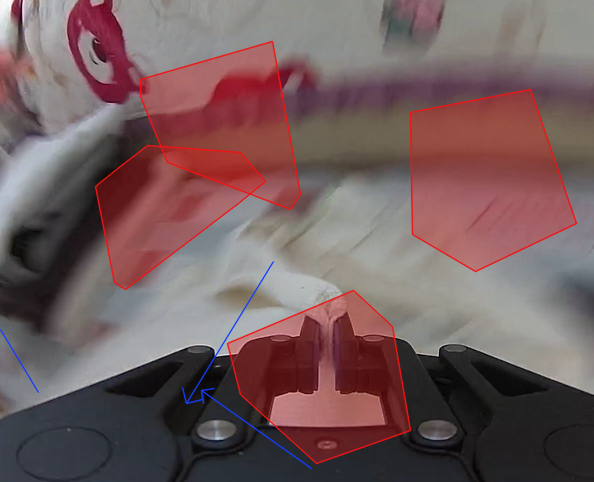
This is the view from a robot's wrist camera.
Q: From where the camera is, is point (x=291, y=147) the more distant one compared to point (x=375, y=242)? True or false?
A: true
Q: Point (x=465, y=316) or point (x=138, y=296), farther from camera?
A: Point (x=138, y=296) sits farther back.
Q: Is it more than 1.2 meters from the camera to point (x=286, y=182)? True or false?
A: false
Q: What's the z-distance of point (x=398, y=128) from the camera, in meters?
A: The camera is 0.451 meters from point (x=398, y=128).
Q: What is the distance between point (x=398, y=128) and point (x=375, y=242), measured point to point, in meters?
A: Close to 0.168 meters.
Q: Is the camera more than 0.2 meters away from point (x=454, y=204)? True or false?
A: true
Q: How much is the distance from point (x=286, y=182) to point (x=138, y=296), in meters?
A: Close to 0.277 meters.
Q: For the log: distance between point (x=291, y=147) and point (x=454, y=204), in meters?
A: Straight line: 0.269 meters.
